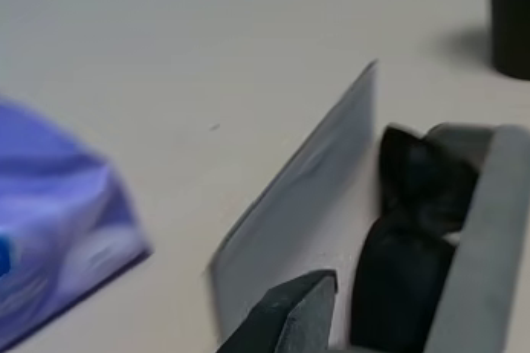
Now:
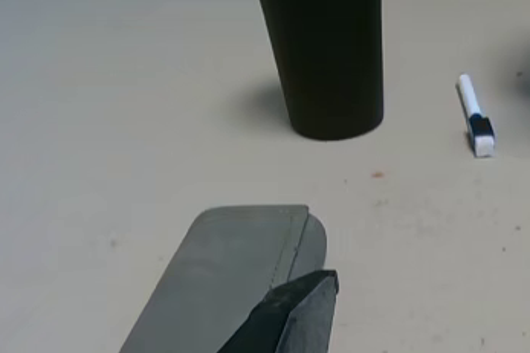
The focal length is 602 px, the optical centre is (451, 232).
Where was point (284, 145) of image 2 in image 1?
[484, 82]
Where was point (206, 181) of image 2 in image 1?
[417, 104]
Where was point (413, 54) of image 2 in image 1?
out of view
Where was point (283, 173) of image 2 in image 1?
[486, 104]
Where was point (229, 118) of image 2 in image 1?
[431, 55]
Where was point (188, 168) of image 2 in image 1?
[399, 93]
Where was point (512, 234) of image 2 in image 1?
out of view
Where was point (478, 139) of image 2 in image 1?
out of view
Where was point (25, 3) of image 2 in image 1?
out of view
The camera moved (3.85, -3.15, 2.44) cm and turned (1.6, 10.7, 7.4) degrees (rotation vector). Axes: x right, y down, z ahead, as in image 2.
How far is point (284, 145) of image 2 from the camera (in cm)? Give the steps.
Same point in image 1: (484, 82)
Lens distortion: small
With the camera's turn undone = (484, 82) rotated by (-1.6, -10.7, -7.4) degrees = (353, 103)
Disparity in x = 353 - 284 = 69 px
Pixels from centre = 353 - 451 = -98 px
Depth = (focal length * move right - pixels from centre * move ahead) / disparity = (602 * 3.85 - (-98) * 2.44) / 69 = (2317.7 - (-239.12)) / 69 = 2556.82 / 69 = 37.1 cm
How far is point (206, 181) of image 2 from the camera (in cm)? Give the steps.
Same point in image 1: (417, 104)
Lens distortion: small
With the camera's turn undone = (417, 104) rotated by (-1.6, -10.7, -7.4) degrees = (287, 131)
Disparity in x = 287 - 206 = 81 px
Pixels from centre = 287 - 451 = -164 px
Depth = (focal length * move right - pixels from centre * move ahead) / disparity = (602 * 3.85 - (-164) * 2.44) / 81 = (2317.7 - (-400.16)) / 81 = 2717.86 / 81 = 33.6 cm
